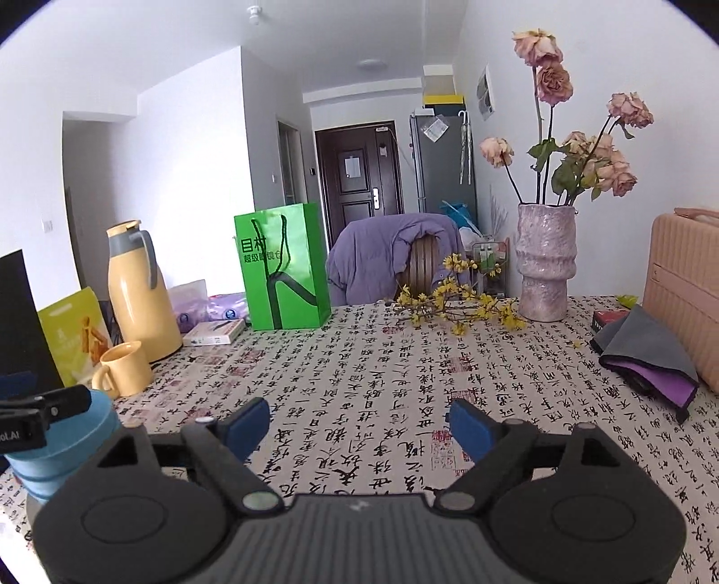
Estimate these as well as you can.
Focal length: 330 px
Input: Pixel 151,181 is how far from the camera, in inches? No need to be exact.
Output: 108 in
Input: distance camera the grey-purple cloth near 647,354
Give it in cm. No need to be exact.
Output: 35 cm
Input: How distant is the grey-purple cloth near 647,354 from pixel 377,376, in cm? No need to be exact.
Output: 43 cm
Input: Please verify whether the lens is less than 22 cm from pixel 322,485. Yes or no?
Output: no
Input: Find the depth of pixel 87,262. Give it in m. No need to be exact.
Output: 3.19 m
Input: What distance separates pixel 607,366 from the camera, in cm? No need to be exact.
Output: 42 cm
